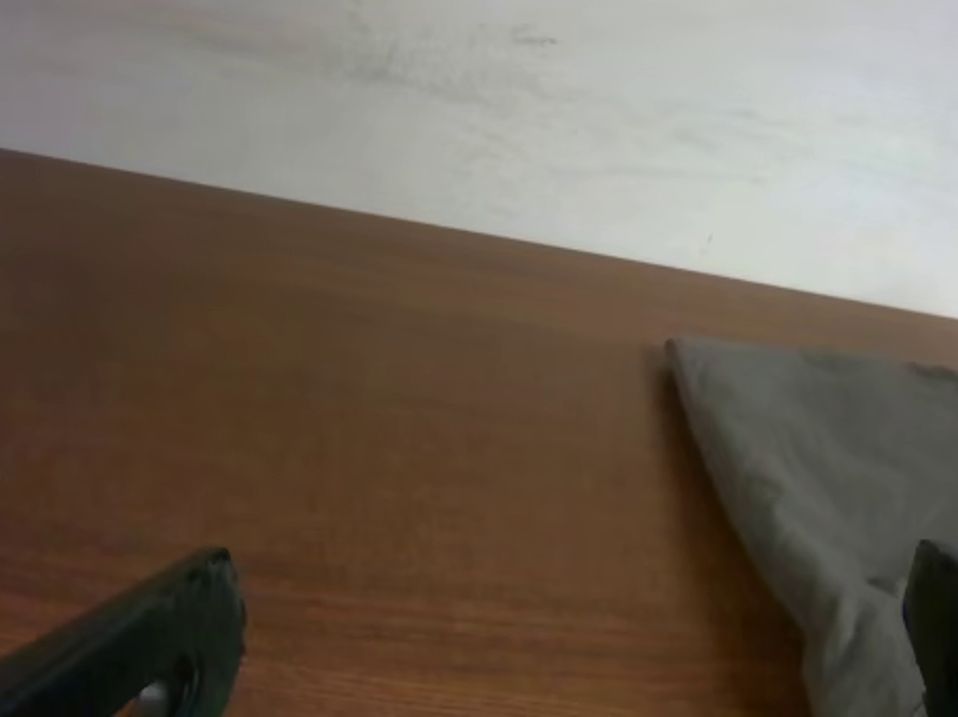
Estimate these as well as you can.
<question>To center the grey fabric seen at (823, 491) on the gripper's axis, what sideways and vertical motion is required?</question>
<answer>120mm right; 143mm down.</answer>
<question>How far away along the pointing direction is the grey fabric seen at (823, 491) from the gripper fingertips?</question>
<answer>Approximately 198mm.</answer>
